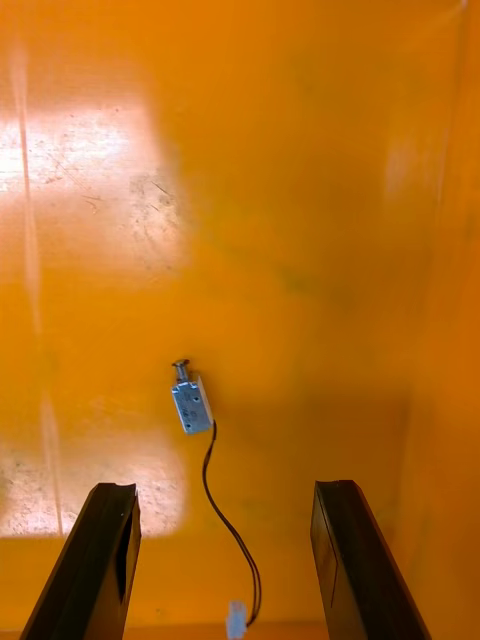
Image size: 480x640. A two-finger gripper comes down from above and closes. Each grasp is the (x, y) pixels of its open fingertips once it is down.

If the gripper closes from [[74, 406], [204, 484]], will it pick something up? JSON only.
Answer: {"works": false, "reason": "misses"}

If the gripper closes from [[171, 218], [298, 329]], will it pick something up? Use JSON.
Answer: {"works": false, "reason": "misses"}

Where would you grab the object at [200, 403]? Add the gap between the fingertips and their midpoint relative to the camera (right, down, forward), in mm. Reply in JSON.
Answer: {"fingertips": [[150, 402], [231, 379]], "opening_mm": 34, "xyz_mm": [-16, 32, 156]}

